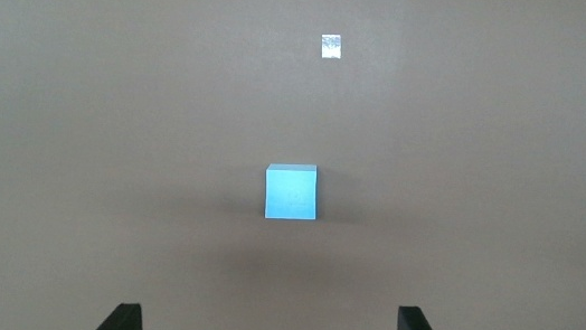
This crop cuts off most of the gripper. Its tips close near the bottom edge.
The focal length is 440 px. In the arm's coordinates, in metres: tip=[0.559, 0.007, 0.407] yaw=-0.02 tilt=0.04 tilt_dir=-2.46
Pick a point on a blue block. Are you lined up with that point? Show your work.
Blue block: at (291, 184)
Where the gripper would land: (299, 165)
Offset right in the picture ≈ -0.011 m
Offset up in the picture ≈ -0.019 m
Picture right, in the arm's axes = (cos(yaw), sin(yaw)) = (cos(-0.02), sin(-0.02)) = (1.000, -0.020)
Picture up, in the arm's axes = (-sin(yaw), cos(yaw)) = (0.020, 1.000)
Move = offset right × picture right + offset up × picture up = -0.011 × (1.000, -0.020) + (-0.019) × (0.020, 1.000) = (-0.011, -0.019) m
Goal = tip + move = (0.559, 0.007) + (-0.011, -0.019) = (0.548, -0.012) m
Length of the move = √((-0.011)² + (-0.019)²) = 0.022 m
Lined up (within 0.02 m)? 0.022 ≥ 0.02, so no
